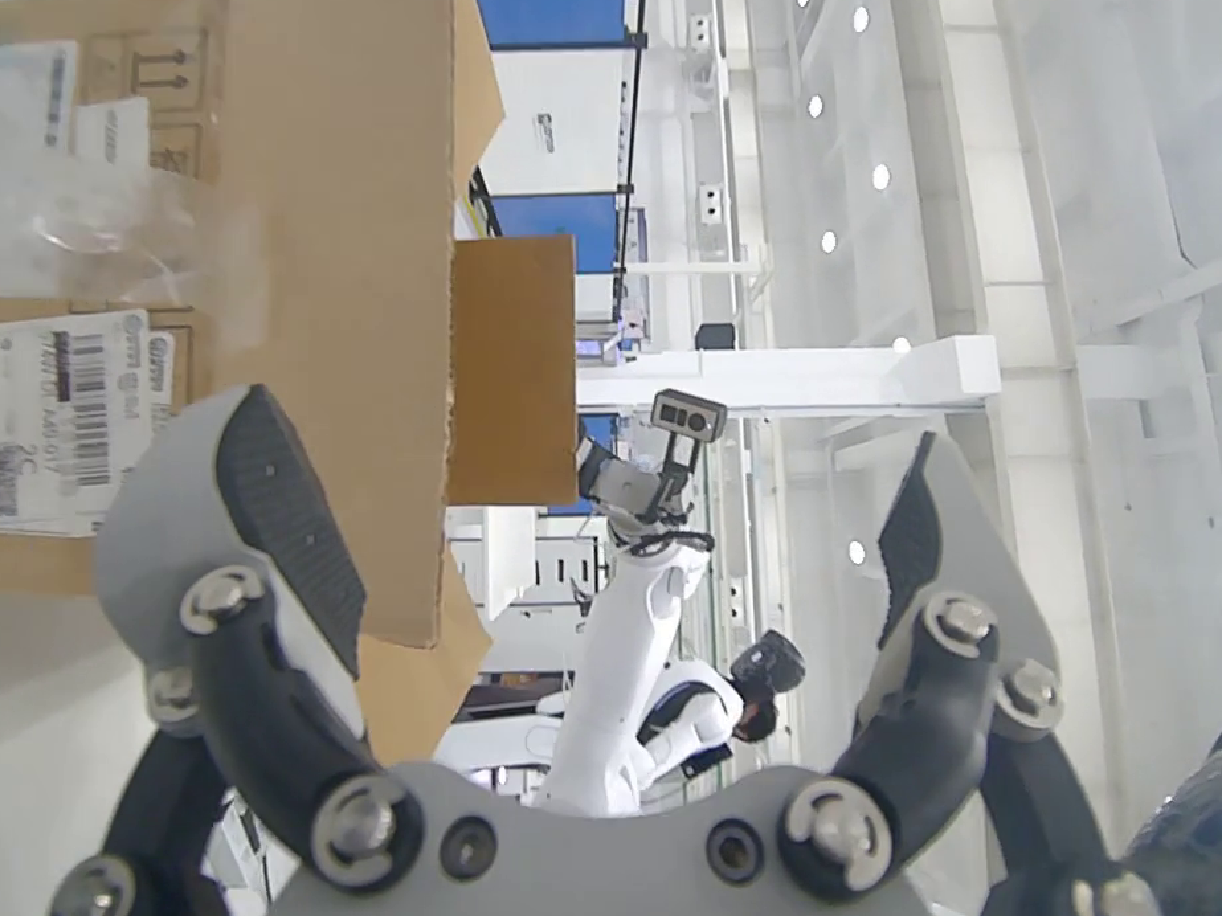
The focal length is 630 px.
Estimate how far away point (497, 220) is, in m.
4.57
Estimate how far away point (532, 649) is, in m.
3.40
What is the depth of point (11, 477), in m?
0.22
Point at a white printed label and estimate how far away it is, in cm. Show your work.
Pixel: (16, 425)
Edges: (7, 323), (7, 528)
Size in pixels = 528 − 323 = 205 px
Actual size ≈ 7.5 cm
Depth = focal length × actual size / size in pixels = 630 × 7.5 / 205 = 23.0 cm
